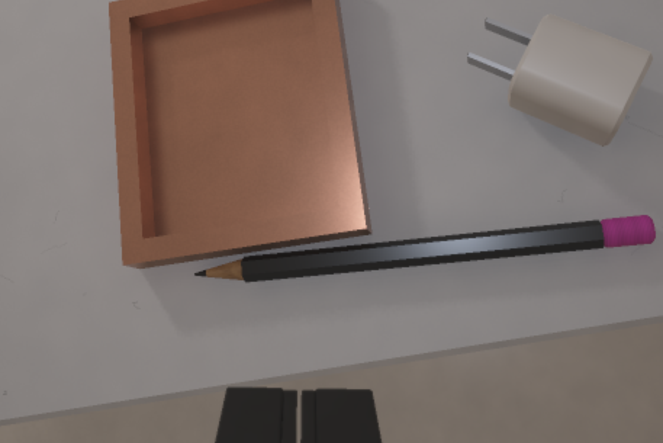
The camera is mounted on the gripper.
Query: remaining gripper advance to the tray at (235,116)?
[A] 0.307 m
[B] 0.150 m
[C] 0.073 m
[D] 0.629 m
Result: [B]
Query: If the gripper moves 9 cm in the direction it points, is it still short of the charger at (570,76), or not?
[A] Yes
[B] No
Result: [A]
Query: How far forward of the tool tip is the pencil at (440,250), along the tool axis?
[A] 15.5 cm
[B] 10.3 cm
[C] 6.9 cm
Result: [B]
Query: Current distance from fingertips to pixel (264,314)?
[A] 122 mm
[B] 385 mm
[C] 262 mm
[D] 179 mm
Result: [A]
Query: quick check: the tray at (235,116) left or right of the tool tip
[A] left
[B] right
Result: [A]
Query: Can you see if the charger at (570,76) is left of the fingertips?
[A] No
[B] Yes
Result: [A]
